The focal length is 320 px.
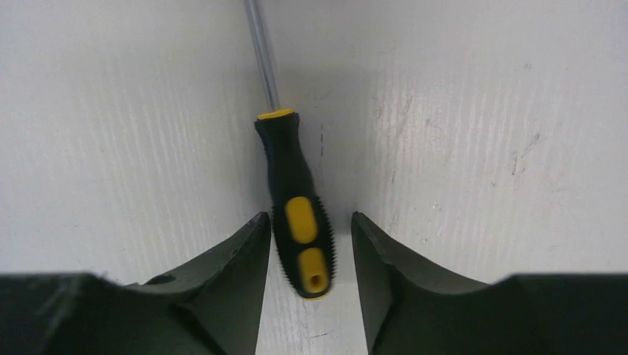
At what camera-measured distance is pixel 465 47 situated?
0.127m

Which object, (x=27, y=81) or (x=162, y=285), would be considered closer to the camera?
(x=162, y=285)

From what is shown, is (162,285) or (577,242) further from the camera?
(577,242)

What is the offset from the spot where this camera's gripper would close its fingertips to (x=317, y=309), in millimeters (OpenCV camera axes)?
(3, 51, 21)

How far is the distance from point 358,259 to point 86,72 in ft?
0.444

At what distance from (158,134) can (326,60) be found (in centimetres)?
7.9

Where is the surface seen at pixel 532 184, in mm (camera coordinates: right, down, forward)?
(101, 2, 146)

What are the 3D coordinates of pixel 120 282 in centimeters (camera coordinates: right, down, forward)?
(-10.1, 5.3, 16.5)

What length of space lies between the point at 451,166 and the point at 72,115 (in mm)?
167

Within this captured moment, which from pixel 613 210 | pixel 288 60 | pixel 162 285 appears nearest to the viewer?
pixel 162 285

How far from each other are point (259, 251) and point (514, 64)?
0.414 feet

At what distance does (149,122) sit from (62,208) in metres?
0.064

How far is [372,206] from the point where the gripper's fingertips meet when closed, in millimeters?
29

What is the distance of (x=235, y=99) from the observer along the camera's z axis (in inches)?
5.26

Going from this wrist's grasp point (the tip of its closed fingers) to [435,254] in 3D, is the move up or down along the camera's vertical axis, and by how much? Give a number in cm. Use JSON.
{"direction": "down", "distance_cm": 1.9}

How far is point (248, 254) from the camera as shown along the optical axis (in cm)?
10.0

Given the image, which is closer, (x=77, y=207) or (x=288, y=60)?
(x=288, y=60)

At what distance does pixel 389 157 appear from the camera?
14.2cm

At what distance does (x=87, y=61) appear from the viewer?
0.129m

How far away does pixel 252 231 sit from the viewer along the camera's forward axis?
115 millimetres

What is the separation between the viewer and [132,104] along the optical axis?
13.5 cm

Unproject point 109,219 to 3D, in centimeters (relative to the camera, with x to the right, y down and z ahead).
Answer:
(-9.9, 1.9, 15.3)

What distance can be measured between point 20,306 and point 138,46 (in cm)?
12.3

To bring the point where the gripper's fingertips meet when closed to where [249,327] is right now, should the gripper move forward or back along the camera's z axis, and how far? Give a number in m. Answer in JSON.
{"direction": "back", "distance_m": 0.048}

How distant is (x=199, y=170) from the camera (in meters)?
0.144

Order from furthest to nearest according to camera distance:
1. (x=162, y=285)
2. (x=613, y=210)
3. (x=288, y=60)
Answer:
(x=613, y=210)
(x=288, y=60)
(x=162, y=285)

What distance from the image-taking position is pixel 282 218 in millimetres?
128
